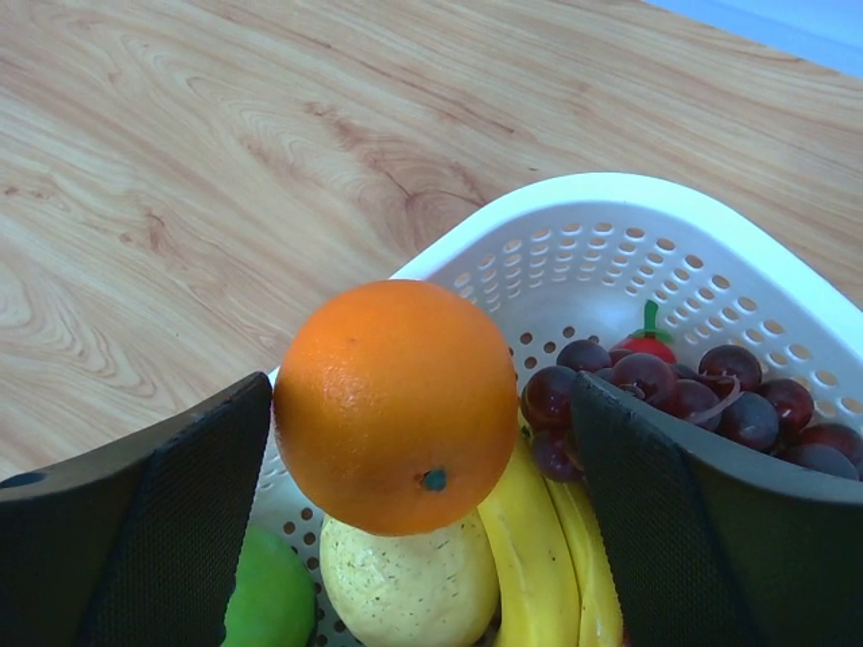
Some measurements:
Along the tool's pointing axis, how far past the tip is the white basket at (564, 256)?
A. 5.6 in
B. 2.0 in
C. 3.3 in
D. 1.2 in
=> C. 3.3 in
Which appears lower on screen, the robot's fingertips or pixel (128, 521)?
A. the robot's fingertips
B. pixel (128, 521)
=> B. pixel (128, 521)
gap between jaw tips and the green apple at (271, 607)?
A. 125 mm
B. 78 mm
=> A. 125 mm
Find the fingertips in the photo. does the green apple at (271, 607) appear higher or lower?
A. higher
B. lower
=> B. lower
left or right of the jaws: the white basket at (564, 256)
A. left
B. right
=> B. right
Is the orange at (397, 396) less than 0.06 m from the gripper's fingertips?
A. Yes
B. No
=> A. Yes
